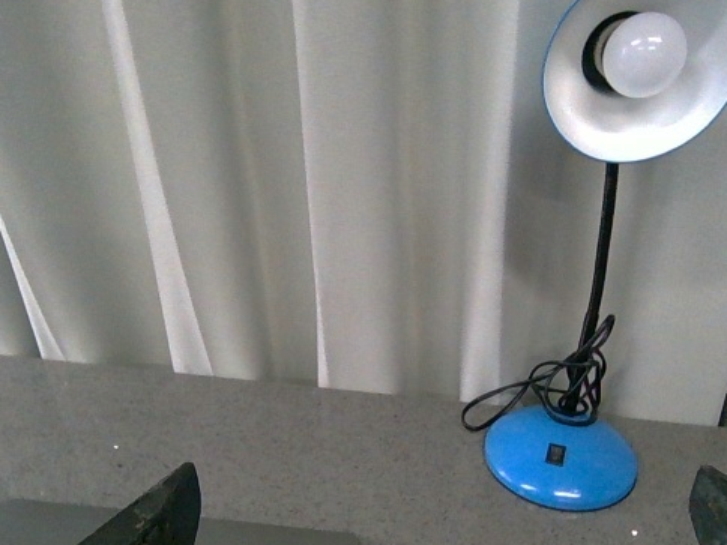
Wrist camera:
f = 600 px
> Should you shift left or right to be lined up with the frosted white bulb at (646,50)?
right
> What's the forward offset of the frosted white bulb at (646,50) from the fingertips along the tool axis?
~32.3 centimetres
